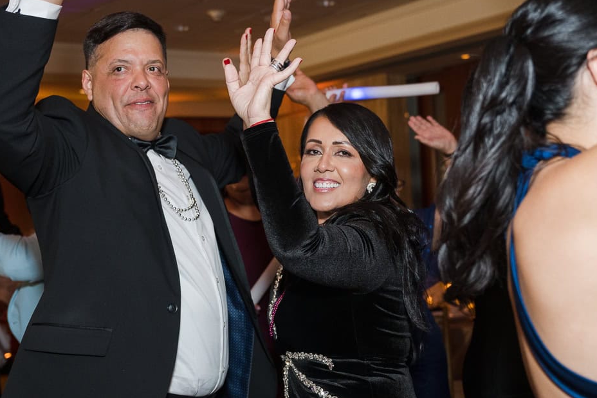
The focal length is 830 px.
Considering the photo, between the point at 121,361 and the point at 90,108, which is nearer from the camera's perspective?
the point at 121,361

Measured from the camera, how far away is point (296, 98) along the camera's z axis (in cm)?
300

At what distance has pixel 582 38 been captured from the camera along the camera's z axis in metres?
1.13

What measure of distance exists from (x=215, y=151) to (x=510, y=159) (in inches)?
56.8

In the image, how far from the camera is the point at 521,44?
118cm

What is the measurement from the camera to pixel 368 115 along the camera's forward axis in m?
2.32

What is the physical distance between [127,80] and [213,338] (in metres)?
0.69

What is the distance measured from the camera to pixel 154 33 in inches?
87.3

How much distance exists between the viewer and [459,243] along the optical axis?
1.32 metres

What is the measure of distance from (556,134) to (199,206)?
1.17 metres

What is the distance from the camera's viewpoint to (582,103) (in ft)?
3.81

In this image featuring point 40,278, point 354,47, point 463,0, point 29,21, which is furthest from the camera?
point 354,47

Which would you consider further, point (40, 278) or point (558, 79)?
point (40, 278)

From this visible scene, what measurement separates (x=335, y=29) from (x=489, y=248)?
25.6 feet

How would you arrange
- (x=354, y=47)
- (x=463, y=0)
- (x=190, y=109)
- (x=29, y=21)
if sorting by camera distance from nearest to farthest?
(x=29, y=21), (x=463, y=0), (x=354, y=47), (x=190, y=109)

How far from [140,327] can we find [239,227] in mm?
1420

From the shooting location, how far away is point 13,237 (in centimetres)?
315

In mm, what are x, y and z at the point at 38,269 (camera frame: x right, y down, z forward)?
(-966, 262, 3072)

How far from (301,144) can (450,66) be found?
655 cm

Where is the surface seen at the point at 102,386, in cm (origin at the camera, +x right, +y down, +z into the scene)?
(-42, 41, 179)

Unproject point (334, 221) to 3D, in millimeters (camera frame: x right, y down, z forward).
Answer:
(90, 57, 2056)

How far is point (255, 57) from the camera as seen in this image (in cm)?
172

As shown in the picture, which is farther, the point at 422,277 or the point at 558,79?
the point at 422,277
